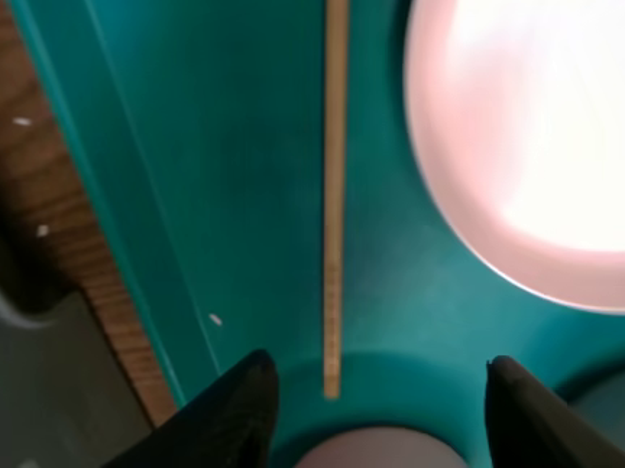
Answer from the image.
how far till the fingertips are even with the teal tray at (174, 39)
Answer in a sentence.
The fingertips would draw even with the teal tray at (174, 39) after a forward move of 0.092 meters.
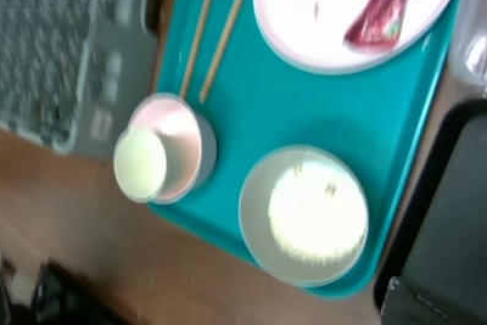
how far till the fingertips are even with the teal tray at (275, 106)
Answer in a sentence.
The fingertips would draw even with the teal tray at (275, 106) after a forward move of 0.326 meters.
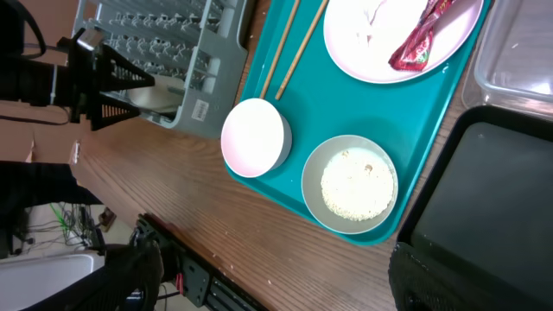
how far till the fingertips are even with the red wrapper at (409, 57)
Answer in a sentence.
The fingertips would draw even with the red wrapper at (409, 57) after a forward move of 0.288 meters.
